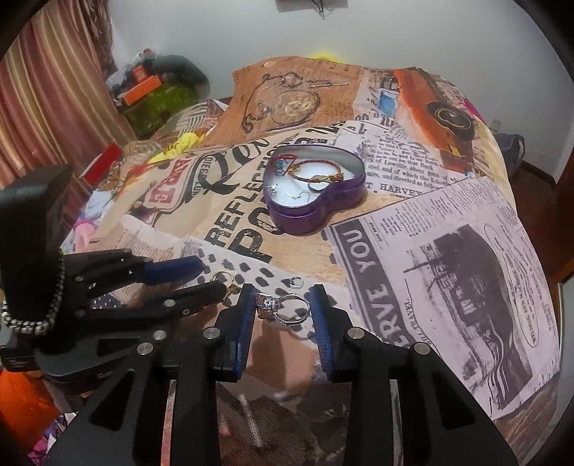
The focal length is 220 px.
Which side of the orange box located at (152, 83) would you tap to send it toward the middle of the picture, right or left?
left
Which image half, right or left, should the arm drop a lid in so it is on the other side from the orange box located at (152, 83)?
right
